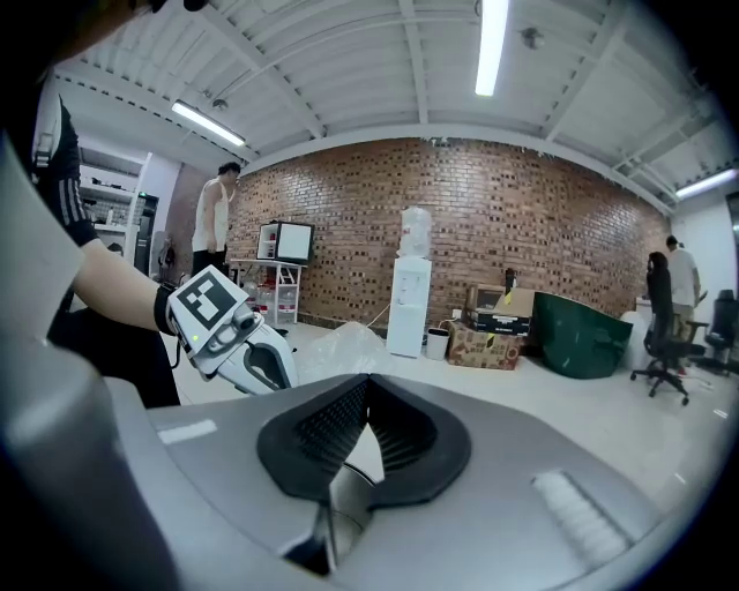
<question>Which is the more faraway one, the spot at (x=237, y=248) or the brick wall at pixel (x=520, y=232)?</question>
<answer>the spot at (x=237, y=248)</answer>
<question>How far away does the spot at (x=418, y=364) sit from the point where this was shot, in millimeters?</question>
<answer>1325 millimeters</answer>
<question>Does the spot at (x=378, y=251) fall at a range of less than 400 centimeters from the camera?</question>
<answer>yes</answer>
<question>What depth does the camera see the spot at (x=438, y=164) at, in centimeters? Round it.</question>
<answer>166 centimeters</answer>
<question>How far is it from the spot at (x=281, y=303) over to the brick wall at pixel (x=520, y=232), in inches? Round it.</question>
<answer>111 inches</answer>
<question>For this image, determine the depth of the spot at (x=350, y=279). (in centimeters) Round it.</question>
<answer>201 centimeters</answer>
